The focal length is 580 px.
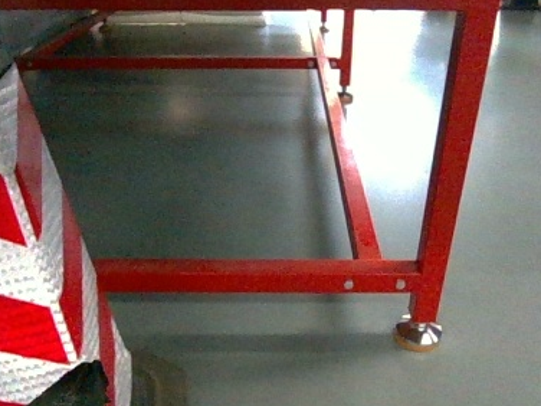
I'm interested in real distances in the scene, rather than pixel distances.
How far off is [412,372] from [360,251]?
20.7 cm

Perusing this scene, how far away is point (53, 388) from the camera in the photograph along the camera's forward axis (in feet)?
0.29

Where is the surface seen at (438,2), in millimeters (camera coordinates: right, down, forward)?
(191, -228, 670)

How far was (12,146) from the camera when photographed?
0.50m

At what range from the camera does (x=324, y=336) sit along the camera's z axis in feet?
3.14

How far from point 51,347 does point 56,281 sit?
0.07m

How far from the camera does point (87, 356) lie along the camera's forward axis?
58.7 centimetres

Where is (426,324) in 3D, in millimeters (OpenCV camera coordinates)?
(253, 198, 917)

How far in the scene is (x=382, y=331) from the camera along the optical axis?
966 millimetres

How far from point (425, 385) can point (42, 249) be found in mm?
600

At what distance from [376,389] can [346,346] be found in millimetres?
103

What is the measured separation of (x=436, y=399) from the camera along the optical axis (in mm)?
828

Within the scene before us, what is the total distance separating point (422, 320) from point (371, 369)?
11.6 centimetres

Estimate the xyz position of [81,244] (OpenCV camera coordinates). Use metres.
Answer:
(-0.204, 0.045, 0.624)

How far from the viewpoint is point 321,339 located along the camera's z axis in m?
0.95

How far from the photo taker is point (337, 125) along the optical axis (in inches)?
56.01

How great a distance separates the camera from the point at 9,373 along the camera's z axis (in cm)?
54.6

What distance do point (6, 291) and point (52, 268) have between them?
44 mm
